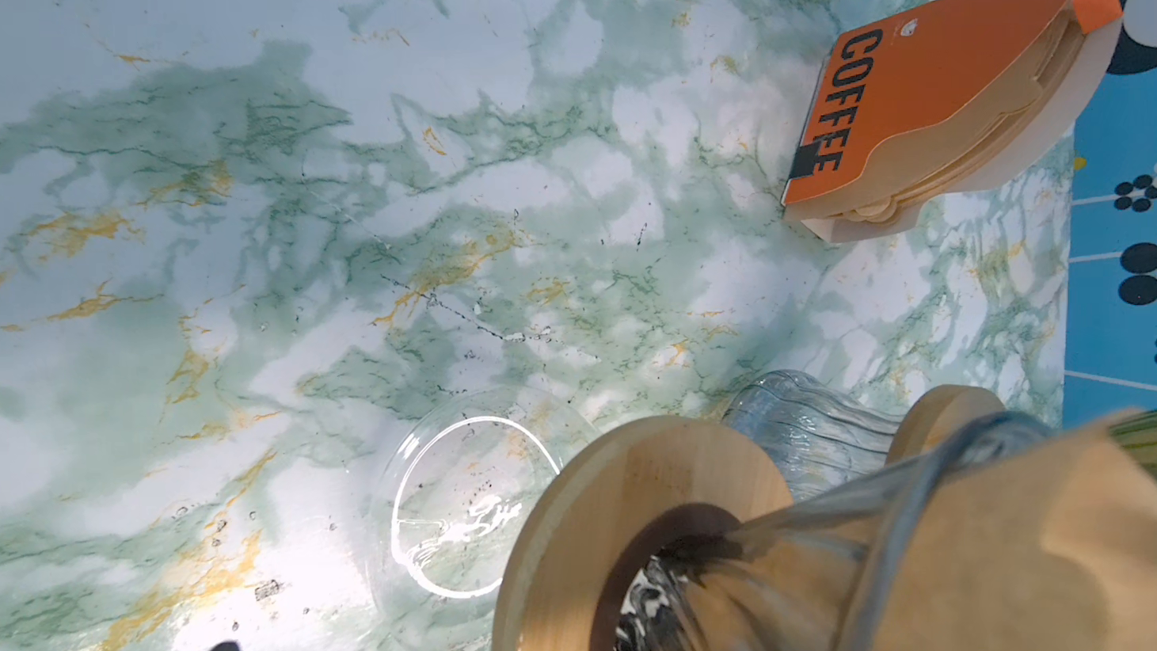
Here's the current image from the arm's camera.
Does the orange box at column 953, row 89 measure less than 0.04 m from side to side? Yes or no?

no

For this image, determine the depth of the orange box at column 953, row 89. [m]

0.264 m

